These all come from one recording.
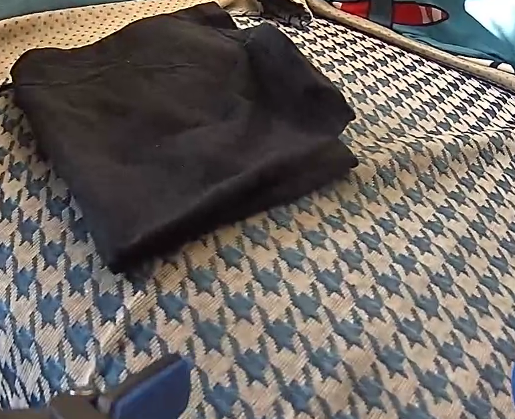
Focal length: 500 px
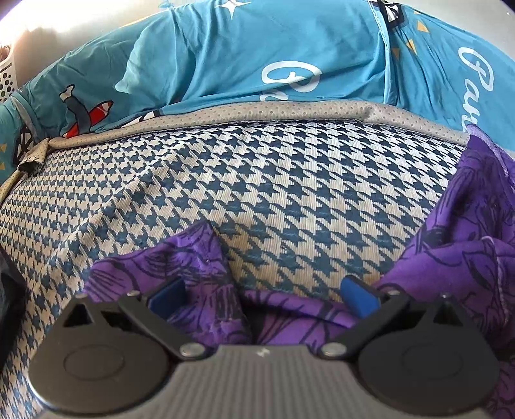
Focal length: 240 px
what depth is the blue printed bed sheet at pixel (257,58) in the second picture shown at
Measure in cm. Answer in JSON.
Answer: {"estimate_cm": 25.7}
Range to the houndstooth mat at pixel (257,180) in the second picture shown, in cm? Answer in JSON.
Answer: {"estimate_cm": 21.4}
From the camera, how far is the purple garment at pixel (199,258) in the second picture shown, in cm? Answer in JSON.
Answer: {"estimate_cm": 15.9}
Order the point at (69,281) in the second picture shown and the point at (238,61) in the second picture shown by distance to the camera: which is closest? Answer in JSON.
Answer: {"estimate": "point at (69,281) in the second picture shown"}
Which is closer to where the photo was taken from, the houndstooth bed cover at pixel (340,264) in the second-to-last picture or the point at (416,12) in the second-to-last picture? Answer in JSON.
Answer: {"estimate": "houndstooth bed cover at pixel (340,264) in the second-to-last picture"}
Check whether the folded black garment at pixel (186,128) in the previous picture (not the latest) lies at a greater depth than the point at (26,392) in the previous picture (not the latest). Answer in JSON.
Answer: {"estimate": true}
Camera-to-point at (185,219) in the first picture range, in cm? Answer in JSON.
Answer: {"estimate_cm": 25.8}
